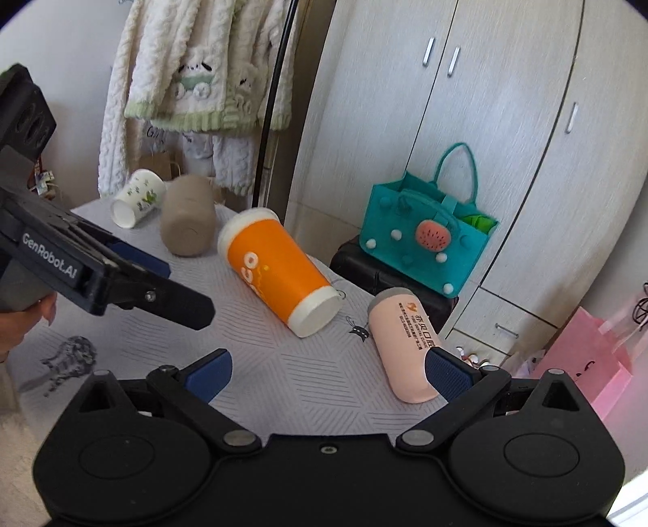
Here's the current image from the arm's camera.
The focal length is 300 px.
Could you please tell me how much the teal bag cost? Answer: I can't tell from the photo.
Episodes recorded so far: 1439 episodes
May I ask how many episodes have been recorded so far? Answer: 1439 episodes.
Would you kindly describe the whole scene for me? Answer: Several cups and similar containers sit on a pale, patterned surface, with black gripper parts in the foreground and a hand at the left edge. Behind them are fluffy light-coloured clothes on a rack, a teal bag with a round decoration, and tall pale cabinets. Something pink stands near the right edge.
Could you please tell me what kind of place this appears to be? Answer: It looks like a room in a home, with tall cabinets and clothes hanging on a rack.
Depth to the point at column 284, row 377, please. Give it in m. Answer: 0.26 meters
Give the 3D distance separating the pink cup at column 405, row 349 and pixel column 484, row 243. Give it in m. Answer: 0.46 meters
